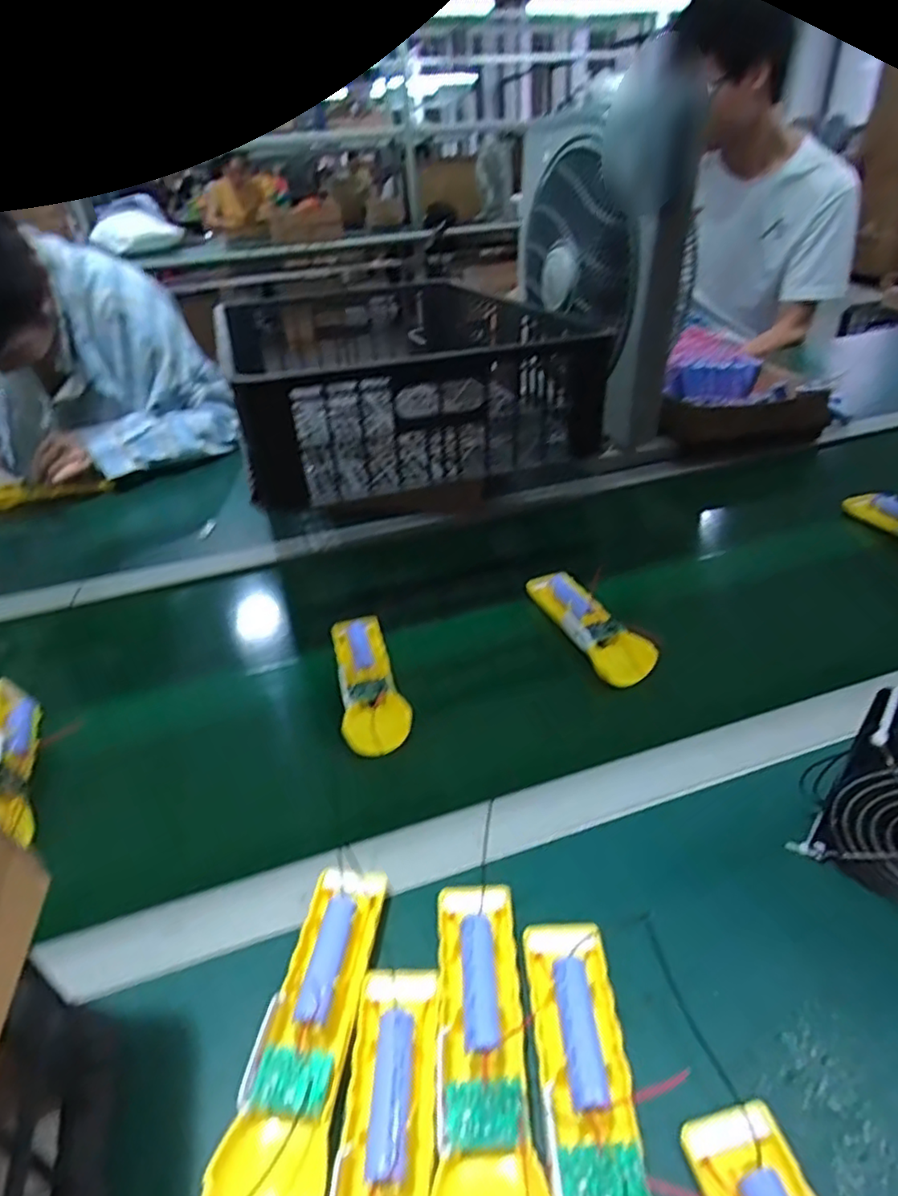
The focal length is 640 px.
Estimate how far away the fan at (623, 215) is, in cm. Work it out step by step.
Edges: (660, 34), (623, 451)
True span ≈ 57.7 cm
Apparent span = √((660 − 623)² + (451 − 34)²) = 419 px
Depth = focal length × true span ÷ apparent span = 640 × 57.7 ÷ 419 = 88.1 cm
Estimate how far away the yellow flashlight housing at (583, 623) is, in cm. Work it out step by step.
Edges: (528, 581), (647, 677)
True span ≈ 14.5 cm
Apparent span = √((647 − 528)² + (677 − 581)²) = 153 px
Depth = focal length × true span ÷ apparent span = 640 × 14.5 ÷ 153 = 60.7 cm
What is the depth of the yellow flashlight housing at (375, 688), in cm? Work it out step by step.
Edges: (364, 616), (380, 757)
True span ≈ 12.4 cm
Apparent span = √((380 − 364)² + (757 − 616)²) = 142 px
Depth = focal length × true span ÷ apparent span = 640 × 12.4 ÷ 142 = 55.9 cm
